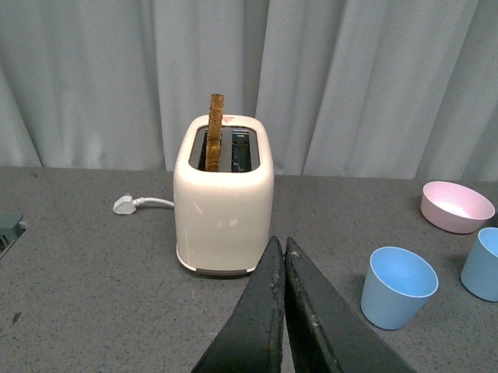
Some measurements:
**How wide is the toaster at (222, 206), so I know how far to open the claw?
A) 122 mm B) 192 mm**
A

